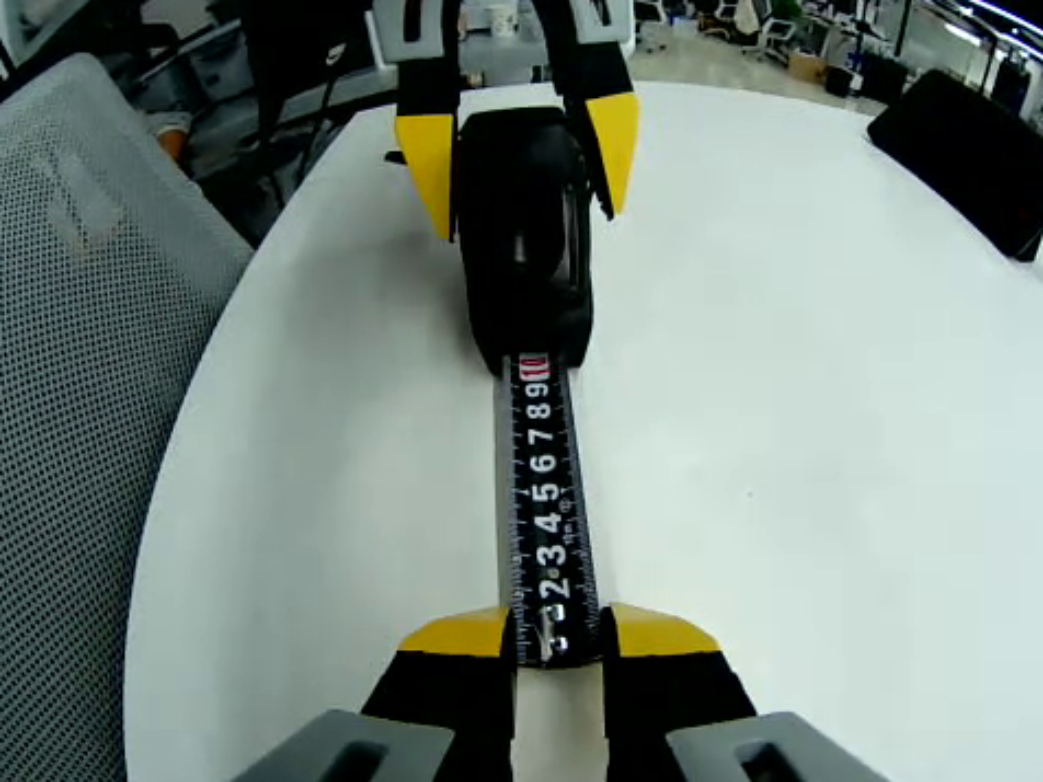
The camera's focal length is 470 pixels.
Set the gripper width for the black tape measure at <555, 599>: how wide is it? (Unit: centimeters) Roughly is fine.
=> 2 cm.
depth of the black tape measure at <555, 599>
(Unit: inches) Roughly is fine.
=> 5 in.
